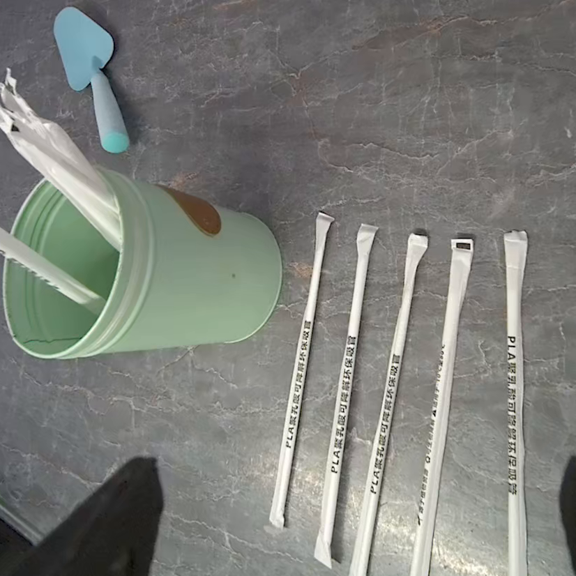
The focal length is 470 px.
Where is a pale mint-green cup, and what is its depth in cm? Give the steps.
Pixel: (192, 284)
Edges: (132, 180), (149, 349)
Size in pixels = √((149 − 132)² + (349 − 180)²) = 170 px
True size ≈ 9.8 cm
Distance from the camera = focal length × true size ÷ size in pixels = 470 × 9.8 ÷ 170 = 27.1 cm
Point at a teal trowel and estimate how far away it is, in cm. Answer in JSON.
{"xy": [84, 43], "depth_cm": 52.8}
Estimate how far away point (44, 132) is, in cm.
22.6
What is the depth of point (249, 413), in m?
0.381
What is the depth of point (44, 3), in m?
0.596
